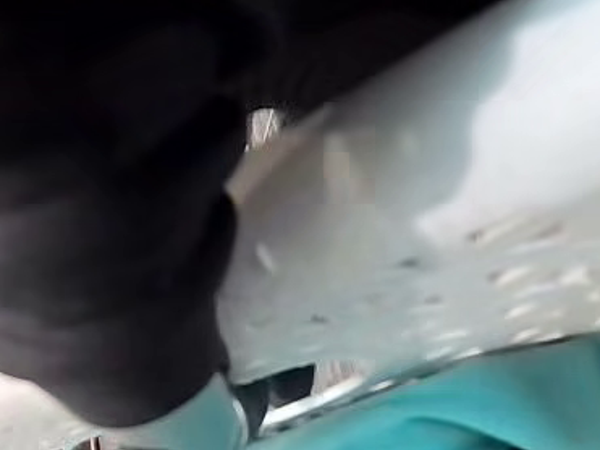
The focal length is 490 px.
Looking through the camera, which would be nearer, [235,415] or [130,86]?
[130,86]

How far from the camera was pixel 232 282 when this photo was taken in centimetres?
7.0

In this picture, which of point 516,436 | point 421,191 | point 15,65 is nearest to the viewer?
point 15,65

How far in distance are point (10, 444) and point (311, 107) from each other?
87mm

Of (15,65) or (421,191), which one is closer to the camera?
(15,65)

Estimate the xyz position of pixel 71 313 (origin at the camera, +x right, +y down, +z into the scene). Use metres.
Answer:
(-0.026, 0.010, 0.052)

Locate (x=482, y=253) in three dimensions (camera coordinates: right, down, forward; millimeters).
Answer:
(25, 4, 69)

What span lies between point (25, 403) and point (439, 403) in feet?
0.29

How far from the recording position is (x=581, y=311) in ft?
0.34

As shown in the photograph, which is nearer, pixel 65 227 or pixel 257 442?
pixel 65 227

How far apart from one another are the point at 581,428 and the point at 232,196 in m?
0.10

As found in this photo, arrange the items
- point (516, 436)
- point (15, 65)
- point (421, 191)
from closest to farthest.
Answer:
point (15, 65) < point (421, 191) < point (516, 436)

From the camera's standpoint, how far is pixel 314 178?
2.52 inches

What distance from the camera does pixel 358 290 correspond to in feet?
0.24

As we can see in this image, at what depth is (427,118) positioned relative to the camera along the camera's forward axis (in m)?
0.06

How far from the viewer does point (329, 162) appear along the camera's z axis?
63 mm

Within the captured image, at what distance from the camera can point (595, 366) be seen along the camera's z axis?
0.12 metres

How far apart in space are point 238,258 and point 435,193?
0.088 ft

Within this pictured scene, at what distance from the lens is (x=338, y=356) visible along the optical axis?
97 millimetres

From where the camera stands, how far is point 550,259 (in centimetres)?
7.7

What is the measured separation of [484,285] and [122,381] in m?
0.06

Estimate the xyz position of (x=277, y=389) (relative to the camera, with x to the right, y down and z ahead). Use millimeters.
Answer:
(-5, 36, 103)
